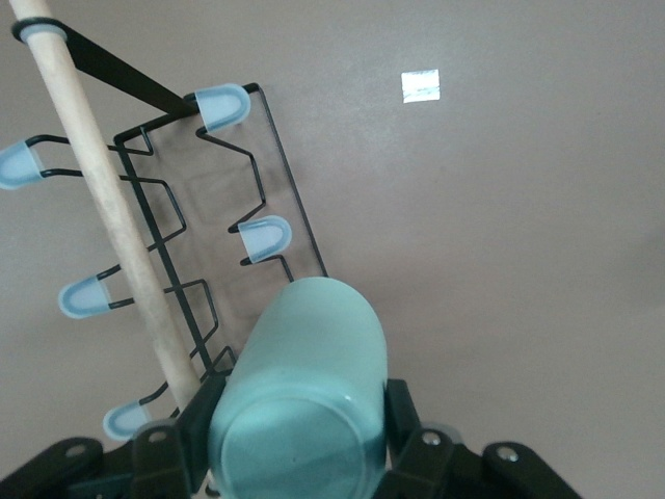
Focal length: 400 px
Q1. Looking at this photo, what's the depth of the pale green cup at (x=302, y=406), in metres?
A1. Depth: 0.121 m.

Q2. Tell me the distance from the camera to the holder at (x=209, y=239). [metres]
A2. Close to 0.355 m.

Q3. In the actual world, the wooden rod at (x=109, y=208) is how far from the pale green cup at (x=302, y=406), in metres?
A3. I get 0.111 m.

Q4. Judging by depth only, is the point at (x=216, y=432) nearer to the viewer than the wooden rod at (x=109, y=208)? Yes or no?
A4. yes

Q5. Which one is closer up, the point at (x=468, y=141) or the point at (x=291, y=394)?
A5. I'd say the point at (x=291, y=394).

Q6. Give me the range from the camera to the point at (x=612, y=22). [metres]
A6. The depth is 0.322 m.

